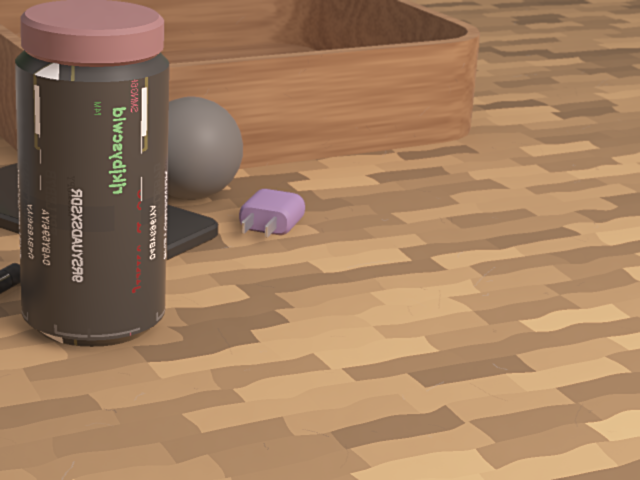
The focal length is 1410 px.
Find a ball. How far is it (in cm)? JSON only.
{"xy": [201, 148], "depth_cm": 74.9}
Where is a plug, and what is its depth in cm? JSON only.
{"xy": [271, 212], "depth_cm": 73.5}
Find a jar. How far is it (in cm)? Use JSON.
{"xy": [92, 170], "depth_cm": 57.1}
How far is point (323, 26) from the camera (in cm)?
108.5
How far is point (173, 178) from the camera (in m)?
0.76
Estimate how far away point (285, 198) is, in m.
0.75
